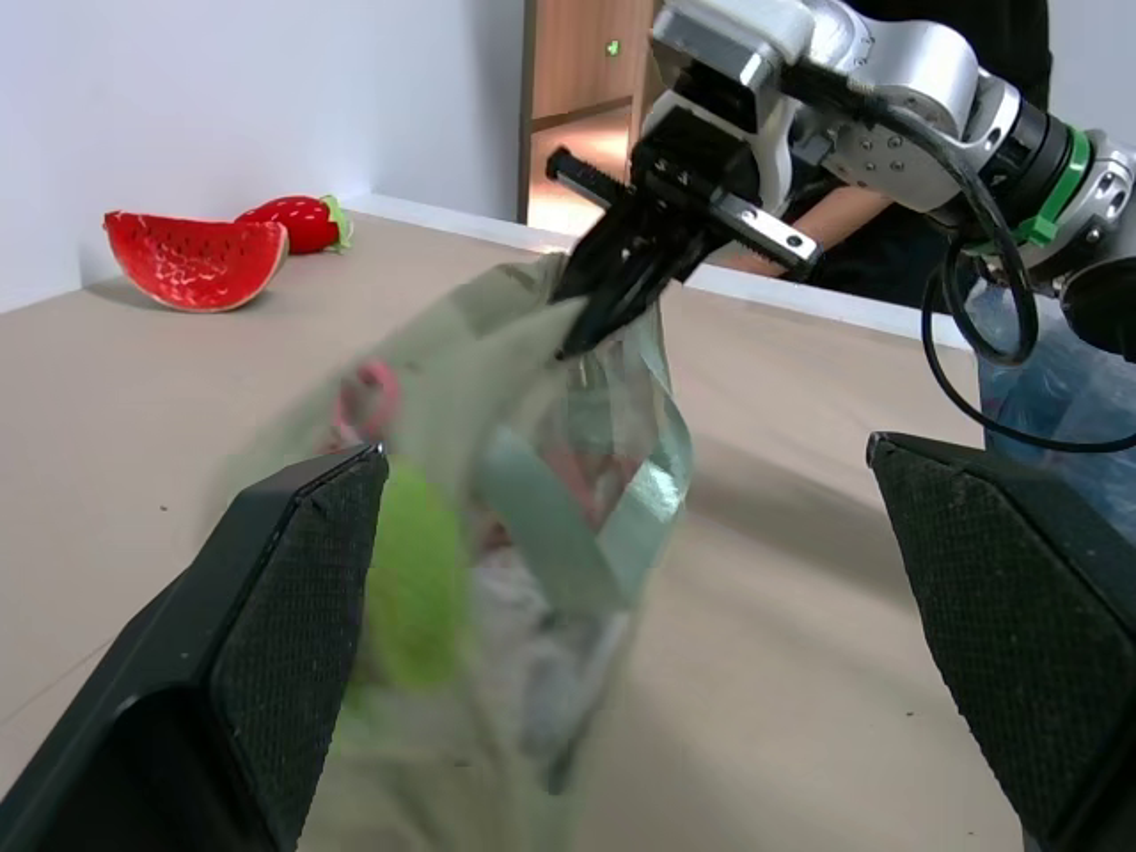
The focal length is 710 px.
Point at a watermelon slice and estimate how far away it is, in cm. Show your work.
Pixel: (203, 267)
Endpoints: (116, 259), (276, 270)
Span in the image = sqrt((276 - 116)^2 + (270 - 259)^2) = 160 px
Physical span ≈ 13.3 cm
Distance from the camera = focal length * physical span / span in the image = 710 * 13.3 / 160 = 59.0 cm
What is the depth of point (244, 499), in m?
0.08
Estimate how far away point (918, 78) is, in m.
0.27
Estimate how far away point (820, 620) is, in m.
0.34
